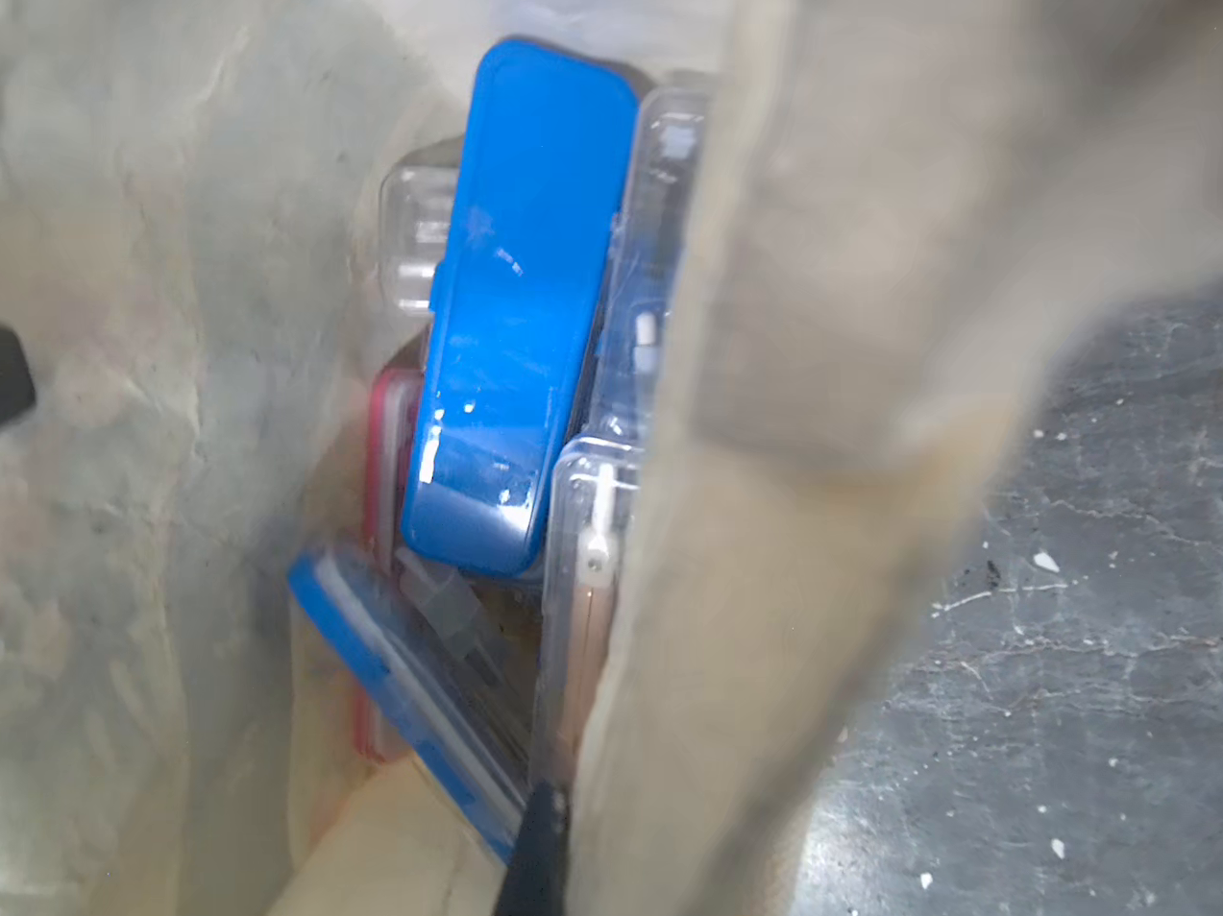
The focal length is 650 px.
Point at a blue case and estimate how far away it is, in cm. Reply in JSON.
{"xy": [550, 124], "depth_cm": 16.5}
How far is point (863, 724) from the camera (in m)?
0.271
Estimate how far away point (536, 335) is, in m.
0.176
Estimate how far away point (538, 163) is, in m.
0.168
